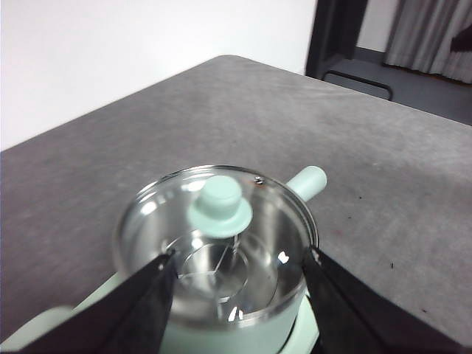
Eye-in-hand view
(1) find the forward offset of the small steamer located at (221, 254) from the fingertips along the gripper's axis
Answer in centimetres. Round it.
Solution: 18 cm.
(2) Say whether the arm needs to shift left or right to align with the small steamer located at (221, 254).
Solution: Left.
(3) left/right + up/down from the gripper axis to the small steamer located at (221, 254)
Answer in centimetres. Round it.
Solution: 2 cm left and 12 cm down.
